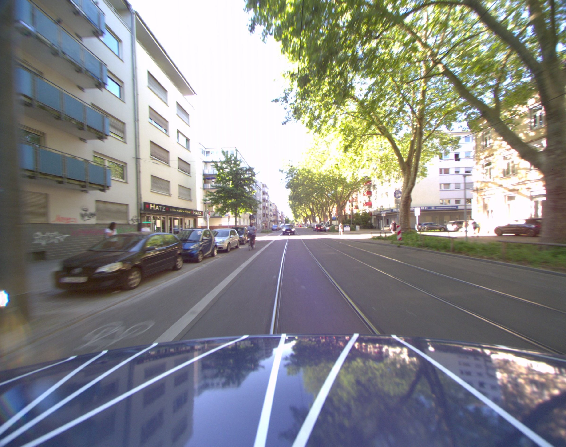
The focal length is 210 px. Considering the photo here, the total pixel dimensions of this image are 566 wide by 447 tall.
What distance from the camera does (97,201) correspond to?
12.3 metres

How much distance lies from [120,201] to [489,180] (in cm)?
3385

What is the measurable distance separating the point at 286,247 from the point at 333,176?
28455 mm

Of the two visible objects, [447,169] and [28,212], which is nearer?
[28,212]

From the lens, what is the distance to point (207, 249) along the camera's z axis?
10.8 metres

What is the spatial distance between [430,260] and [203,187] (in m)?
39.7

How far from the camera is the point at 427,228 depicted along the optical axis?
2933 centimetres

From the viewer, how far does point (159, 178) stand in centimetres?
1820

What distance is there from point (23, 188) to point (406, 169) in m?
24.6

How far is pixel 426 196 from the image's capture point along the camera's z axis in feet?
125

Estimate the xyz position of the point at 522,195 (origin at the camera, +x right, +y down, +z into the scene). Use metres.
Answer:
(21.67, -2.51, 19.22)

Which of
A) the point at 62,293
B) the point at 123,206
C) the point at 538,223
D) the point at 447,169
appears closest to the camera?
the point at 62,293

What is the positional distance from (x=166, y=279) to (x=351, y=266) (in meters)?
6.65

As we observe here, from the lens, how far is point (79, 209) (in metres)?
11.3

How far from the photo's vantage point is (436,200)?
38.2 m

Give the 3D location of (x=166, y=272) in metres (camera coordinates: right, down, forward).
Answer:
(-4.38, 1.87, 8.08)

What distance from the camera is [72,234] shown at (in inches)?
428

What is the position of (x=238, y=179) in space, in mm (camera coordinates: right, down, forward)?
(-4853, -4817, 23571)

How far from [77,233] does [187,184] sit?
12.6 m

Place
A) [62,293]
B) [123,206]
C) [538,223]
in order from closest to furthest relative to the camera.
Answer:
[62,293]
[538,223]
[123,206]

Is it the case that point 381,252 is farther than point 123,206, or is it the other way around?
point 123,206

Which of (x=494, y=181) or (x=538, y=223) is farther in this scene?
(x=494, y=181)

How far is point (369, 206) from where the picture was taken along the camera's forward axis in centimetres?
5819
